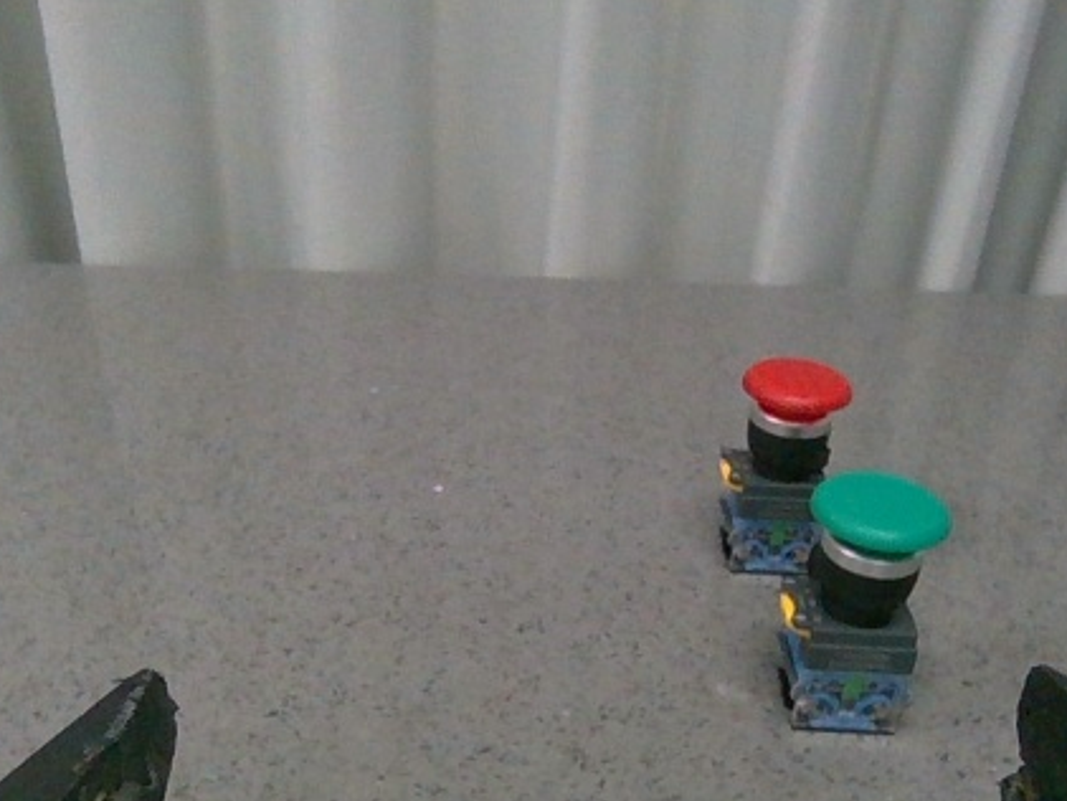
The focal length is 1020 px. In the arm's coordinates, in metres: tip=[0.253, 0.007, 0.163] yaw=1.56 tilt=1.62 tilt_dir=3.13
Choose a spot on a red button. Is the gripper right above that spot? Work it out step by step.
Red button: at (797, 389)
Going straight down, the gripper lands: below the image
Error right in the image ≈ 0.100 m
Error up in the image ≈ 0.243 m
Image right, in the arm's axes = (cos(yaw), sin(yaw)) = (cos(1.56), sin(1.56)) = (0.011, 1.000)
Image up, in the arm's axes = (-sin(yaw), cos(yaw)) = (-1.000, 0.011)
Move = error right × image right + error up × image up = 0.100 × (0.011, 1.000) + 0.243 × (-1.000, 0.011) = (-0.242, 0.103) m
Target = tip + move = (0.253, 0.007) + (-0.242, 0.103) = (0.011, 0.110) m
Length of the move = √((-0.242)² + 0.103²) = 0.263 m
Lined up (within 0.02 m)? 0.263 ≥ 0.02, so no
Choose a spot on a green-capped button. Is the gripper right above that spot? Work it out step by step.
Green-capped button: at (875, 510)
Going straight down, the gripper lands: below the image
Error right in the image ≈ 0.096 m
Error up in the image ≈ 0.155 m
Image right, in the arm's axes = (cos(yaw), sin(yaw)) = (cos(1.56), sin(1.56)) = (0.011, 1.000)
Image up, in the arm's axes = (-sin(yaw), cos(yaw)) = (-1.000, 0.011)
Move = error right × image right + error up × image up = 0.096 × (0.011, 1.000) + 0.155 × (-1.000, 0.011) = (-0.154, 0.098) m
Target = tip + move = (0.253, 0.007) + (-0.154, 0.098) = (0.099, 0.105) m
Length of the move = √((-0.154)² + 0.098²) = 0.183 m
Lined up (within 0.02 m)? 0.183 ≥ 0.02, so no
